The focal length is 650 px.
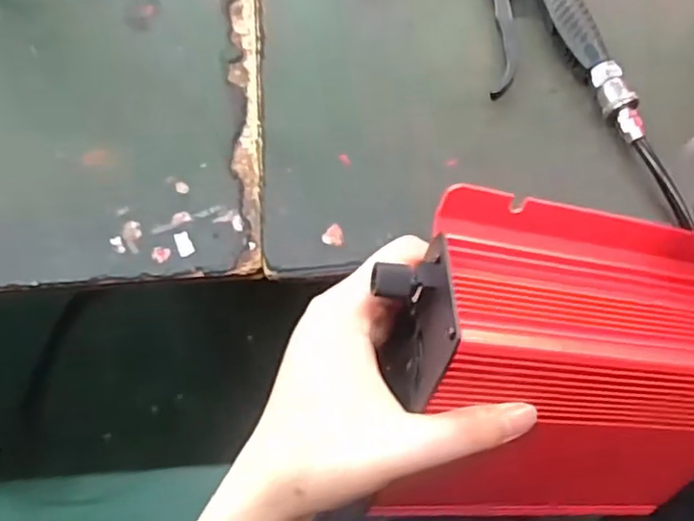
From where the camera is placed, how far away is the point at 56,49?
1.655 ft

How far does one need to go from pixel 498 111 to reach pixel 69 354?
3.122 ft

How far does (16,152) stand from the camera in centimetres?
49.0

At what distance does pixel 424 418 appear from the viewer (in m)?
0.242

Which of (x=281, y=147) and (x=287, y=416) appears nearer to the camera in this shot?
(x=287, y=416)

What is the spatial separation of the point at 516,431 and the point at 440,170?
23.5 centimetres

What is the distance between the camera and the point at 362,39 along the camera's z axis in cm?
47.3

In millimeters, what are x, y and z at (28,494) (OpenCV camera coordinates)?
(-493, 384, 1124)

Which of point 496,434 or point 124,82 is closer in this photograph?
point 496,434

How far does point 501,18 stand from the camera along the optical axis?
0.445 metres

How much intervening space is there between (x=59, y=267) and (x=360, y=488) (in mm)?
296

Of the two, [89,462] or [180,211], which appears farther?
[89,462]

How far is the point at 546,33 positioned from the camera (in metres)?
0.443

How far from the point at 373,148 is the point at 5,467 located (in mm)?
982

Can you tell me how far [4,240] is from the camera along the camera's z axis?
47.4 cm

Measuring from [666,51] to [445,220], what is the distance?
11.15 inches

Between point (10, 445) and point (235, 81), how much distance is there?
3.024 ft

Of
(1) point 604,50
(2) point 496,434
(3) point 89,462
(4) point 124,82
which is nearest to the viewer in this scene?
(2) point 496,434

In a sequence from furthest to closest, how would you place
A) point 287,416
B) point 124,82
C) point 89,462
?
point 89,462 → point 124,82 → point 287,416

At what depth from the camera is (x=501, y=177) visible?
0.428 metres

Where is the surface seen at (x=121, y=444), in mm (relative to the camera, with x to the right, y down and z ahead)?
(-366, 320, 1168)

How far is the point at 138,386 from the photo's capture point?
119.3 cm

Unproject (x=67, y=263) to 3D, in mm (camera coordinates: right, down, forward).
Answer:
(-170, 7, 461)
